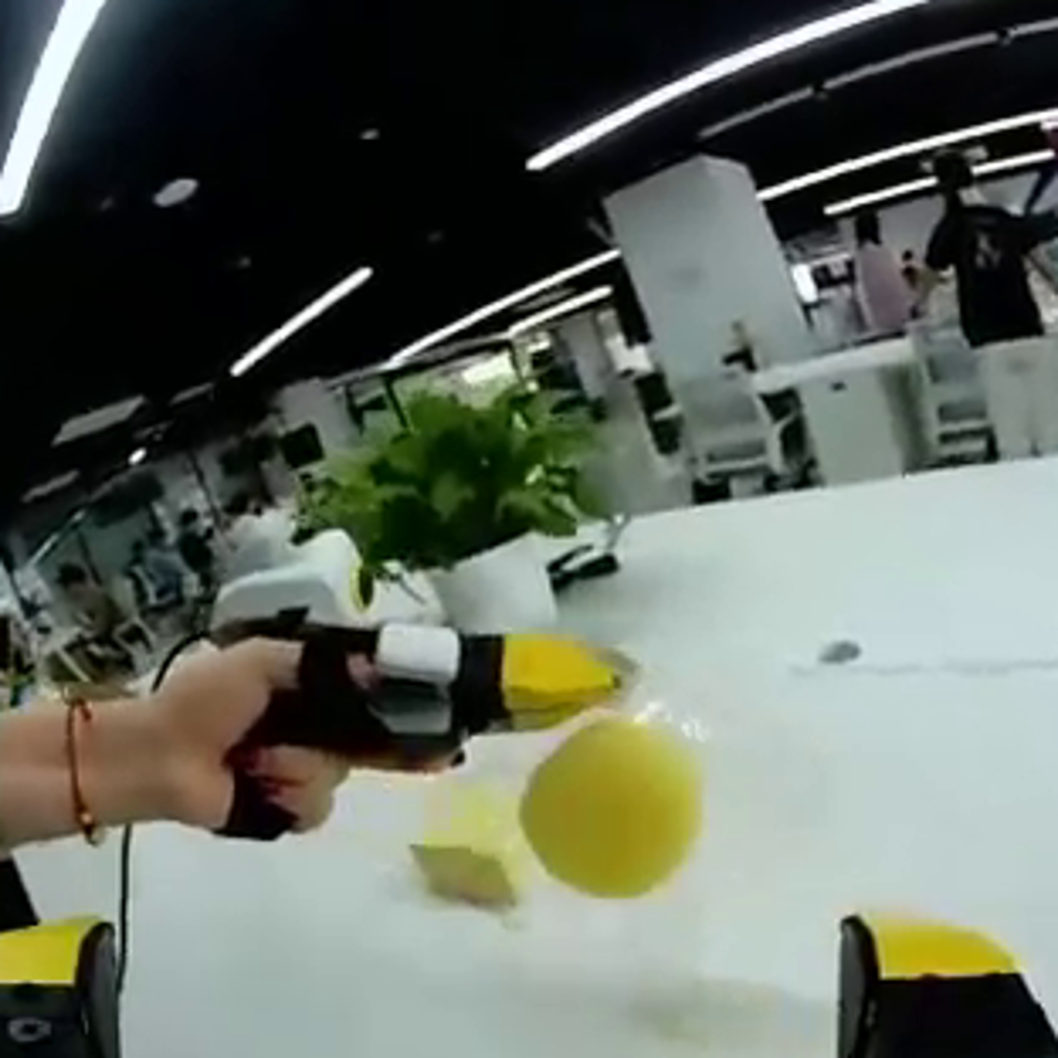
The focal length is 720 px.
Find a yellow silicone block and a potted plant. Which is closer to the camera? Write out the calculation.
Yellow silicone block: pixel (466, 849), depth ≈ 44.2 cm
Potted plant: pixel (452, 500), depth ≈ 77.4 cm
Depths: 44.2 < 77.4
Closer: yellow silicone block
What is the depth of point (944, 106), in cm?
401.4
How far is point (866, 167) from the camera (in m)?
4.779
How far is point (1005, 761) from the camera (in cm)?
35.1
